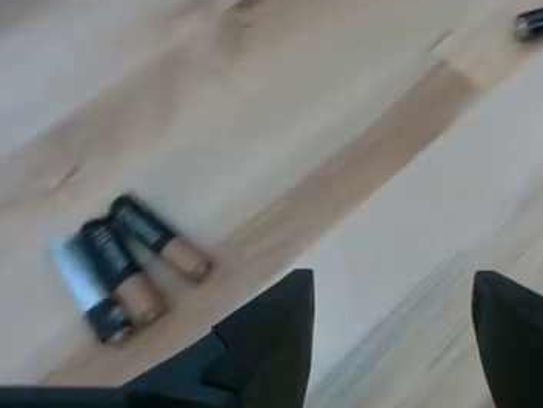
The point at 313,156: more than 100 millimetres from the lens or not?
Yes.

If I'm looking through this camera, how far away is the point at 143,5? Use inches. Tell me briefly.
The camera sees the point at 143,5 at a depth of 11.4 inches.

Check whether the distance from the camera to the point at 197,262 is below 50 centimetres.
Yes.

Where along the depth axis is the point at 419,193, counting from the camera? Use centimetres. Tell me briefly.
Looking through the camera, the point at 419,193 is about 22.5 centimetres away.

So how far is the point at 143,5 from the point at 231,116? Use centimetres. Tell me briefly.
A string stretched from the point at 143,5 to the point at 231,116 would measure 9.1 centimetres.

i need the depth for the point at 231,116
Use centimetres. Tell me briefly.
Looking through the camera, the point at 231,116 is about 25.5 centimetres away.

